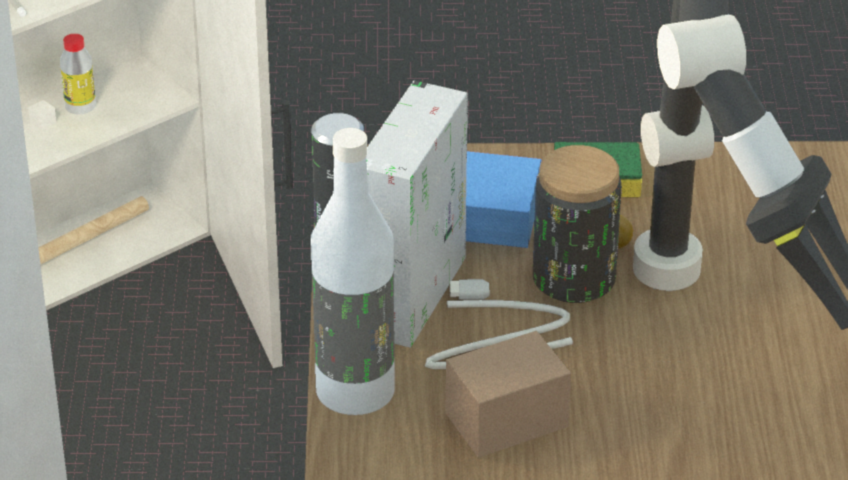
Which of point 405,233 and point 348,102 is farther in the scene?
point 348,102

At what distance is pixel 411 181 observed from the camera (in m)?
2.335

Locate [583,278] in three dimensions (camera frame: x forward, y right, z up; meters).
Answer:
(2.488, 0.159, -0.038)

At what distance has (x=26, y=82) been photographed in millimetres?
3685

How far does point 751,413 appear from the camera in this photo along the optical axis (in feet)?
7.832

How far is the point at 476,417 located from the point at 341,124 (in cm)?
37.9

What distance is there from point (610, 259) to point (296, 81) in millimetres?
1765

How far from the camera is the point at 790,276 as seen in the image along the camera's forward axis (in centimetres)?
254.9

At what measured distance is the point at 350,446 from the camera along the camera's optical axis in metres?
2.351

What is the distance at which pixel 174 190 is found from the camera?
3.897 meters

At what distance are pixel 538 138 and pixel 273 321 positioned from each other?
70.1 centimetres

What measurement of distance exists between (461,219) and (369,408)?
24.7cm

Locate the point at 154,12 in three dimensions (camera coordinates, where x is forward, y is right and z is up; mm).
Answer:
(3707, -401, 339)

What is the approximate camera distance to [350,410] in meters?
2.382

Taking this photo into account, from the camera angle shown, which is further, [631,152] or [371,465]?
[631,152]

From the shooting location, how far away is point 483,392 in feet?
7.567

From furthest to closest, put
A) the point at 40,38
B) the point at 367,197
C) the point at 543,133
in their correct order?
the point at 543,133 > the point at 40,38 > the point at 367,197
